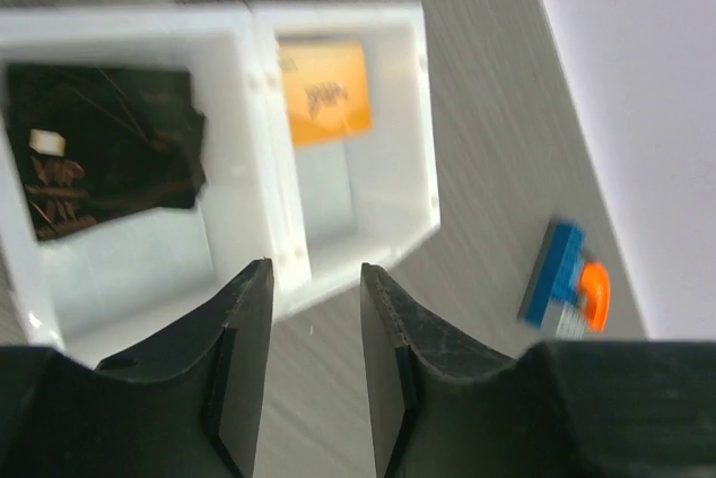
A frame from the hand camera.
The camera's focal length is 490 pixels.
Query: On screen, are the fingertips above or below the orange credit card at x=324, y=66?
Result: below
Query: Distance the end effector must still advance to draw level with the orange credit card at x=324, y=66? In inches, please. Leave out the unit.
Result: 7.0
